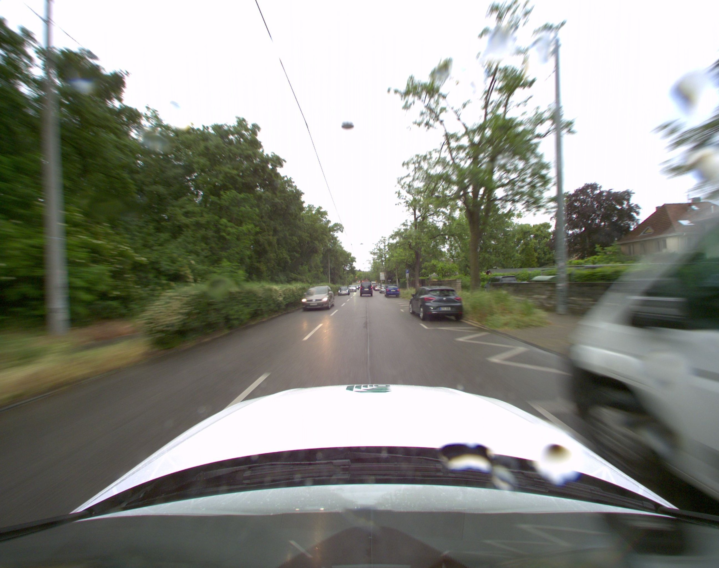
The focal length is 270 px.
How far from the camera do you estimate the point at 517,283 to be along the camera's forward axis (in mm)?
14914

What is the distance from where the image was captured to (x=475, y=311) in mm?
10721

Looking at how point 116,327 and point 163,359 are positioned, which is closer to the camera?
point 163,359

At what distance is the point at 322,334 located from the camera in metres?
8.35

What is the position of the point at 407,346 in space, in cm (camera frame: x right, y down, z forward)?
(107, 156, 662)

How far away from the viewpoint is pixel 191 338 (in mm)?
7964

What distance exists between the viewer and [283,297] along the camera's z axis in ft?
52.3

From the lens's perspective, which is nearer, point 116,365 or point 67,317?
point 116,365

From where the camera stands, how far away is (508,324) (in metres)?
8.81

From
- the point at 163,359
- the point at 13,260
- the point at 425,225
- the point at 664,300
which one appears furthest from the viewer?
the point at 425,225

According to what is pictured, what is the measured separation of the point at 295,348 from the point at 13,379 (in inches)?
174

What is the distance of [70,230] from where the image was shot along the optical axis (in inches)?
391

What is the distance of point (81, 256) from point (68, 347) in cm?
674

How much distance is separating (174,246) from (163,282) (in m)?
3.60

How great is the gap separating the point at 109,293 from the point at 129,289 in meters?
1.48

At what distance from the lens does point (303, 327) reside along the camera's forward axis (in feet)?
32.9

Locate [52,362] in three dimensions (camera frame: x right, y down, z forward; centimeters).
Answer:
(-551, 139, 475)

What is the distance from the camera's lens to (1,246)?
953 cm

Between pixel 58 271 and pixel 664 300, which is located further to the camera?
pixel 58 271

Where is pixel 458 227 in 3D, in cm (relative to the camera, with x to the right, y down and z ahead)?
(828, -483, 2374)

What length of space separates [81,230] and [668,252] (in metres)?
16.4

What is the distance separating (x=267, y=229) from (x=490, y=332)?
98.5 ft

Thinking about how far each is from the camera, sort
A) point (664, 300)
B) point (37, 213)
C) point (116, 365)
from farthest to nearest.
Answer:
point (37, 213) → point (116, 365) → point (664, 300)
